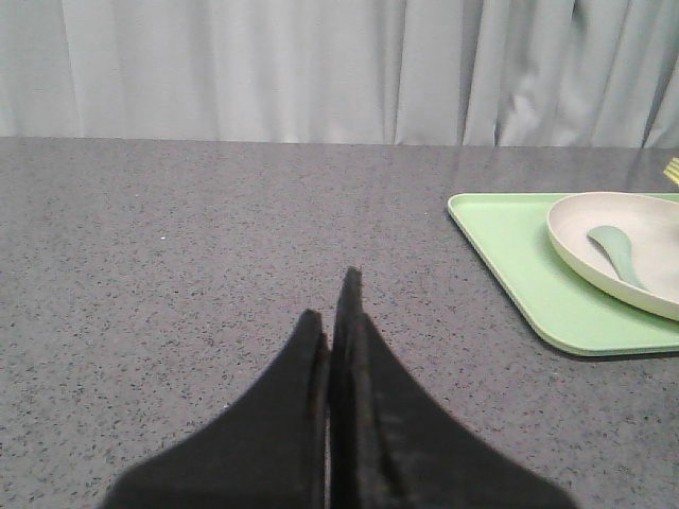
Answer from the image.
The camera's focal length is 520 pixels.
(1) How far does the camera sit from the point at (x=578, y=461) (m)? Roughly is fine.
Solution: Roughly 0.31 m from the viewpoint.
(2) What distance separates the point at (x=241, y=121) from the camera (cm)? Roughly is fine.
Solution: Looks like 75 cm.
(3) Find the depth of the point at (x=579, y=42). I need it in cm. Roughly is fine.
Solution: Roughly 77 cm.
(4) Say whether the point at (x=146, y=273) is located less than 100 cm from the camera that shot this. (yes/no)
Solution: Yes
